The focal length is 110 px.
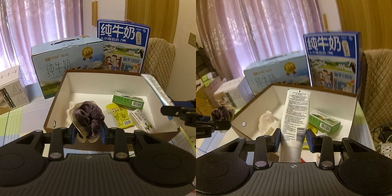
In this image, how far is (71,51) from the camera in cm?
36.0

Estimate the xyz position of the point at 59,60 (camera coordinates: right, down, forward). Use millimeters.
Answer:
(-131, -129, 362)

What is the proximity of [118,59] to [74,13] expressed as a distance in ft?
3.016

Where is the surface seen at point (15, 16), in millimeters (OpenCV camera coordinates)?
(-834, -852, 683)

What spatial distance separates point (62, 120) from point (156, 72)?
2.266 feet

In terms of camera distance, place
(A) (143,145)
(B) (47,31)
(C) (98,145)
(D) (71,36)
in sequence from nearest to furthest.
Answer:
1. (A) (143,145)
2. (C) (98,145)
3. (B) (47,31)
4. (D) (71,36)

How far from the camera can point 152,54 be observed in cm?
60.6

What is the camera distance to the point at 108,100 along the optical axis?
45.0 cm

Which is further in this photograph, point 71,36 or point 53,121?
point 71,36

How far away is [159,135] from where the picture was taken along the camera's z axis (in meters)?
0.227

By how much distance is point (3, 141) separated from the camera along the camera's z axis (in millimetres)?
273

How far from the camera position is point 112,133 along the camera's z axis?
0.353 feet

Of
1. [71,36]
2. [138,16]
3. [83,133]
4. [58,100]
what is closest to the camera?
[83,133]

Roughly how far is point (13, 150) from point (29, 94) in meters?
0.478

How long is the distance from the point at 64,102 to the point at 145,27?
43.5 centimetres

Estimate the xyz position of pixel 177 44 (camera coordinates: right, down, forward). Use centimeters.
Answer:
(63.5, -40.9, 64.2)

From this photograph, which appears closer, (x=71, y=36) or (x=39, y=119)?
(x=39, y=119)

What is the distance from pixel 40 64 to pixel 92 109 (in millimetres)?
291

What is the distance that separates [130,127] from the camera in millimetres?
364

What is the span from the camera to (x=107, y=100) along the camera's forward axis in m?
0.448

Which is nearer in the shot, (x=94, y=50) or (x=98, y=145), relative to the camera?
(x=98, y=145)

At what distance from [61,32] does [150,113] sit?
119.1cm

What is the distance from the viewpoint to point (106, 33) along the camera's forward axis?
418mm
